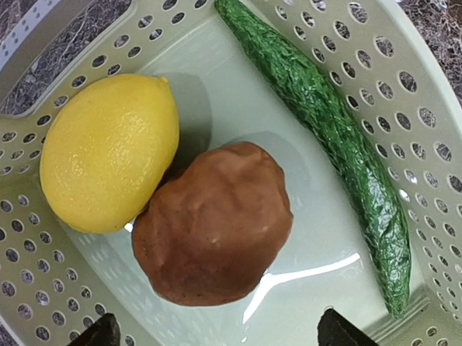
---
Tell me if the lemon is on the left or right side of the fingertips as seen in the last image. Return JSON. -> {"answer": "left"}
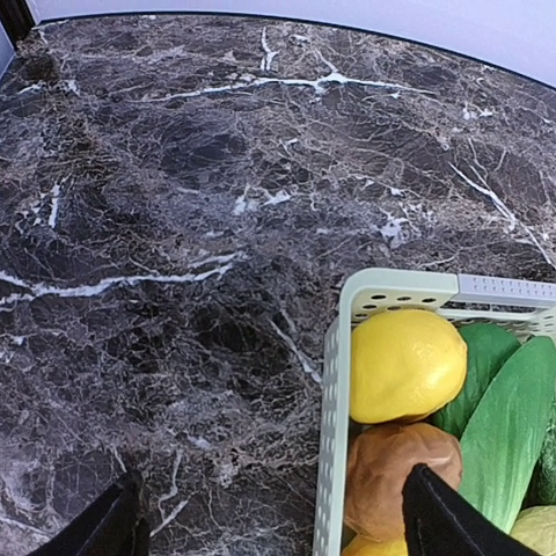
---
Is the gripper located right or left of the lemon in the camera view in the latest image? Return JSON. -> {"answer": "left"}
